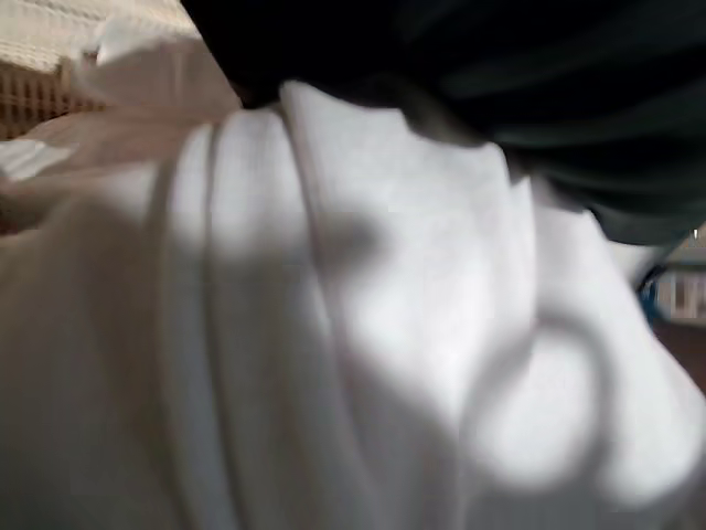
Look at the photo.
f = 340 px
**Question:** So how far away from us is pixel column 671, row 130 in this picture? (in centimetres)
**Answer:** 6.0

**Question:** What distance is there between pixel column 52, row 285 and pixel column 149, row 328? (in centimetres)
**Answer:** 1.8

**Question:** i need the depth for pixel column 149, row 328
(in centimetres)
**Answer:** 6.6

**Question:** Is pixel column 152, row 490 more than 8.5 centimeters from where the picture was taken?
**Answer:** No

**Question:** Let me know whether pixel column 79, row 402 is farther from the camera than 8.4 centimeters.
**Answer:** No

